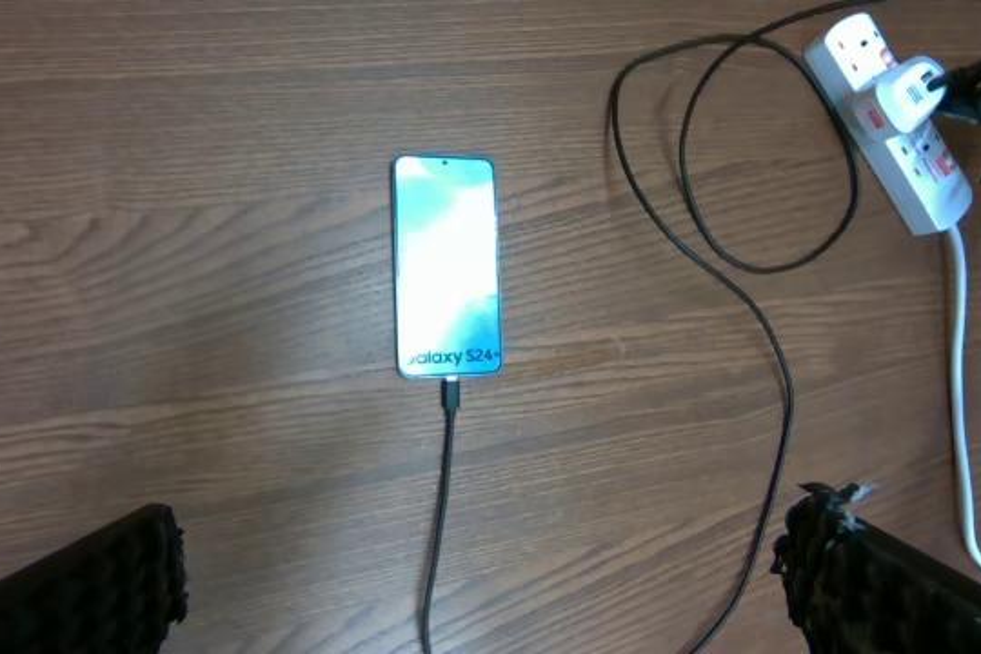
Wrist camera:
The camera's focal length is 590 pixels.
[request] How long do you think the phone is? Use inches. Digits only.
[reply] 6.2
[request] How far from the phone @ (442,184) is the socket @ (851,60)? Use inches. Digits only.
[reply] 14.9
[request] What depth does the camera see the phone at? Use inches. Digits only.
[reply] 16.7
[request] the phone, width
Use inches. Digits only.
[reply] 2.9
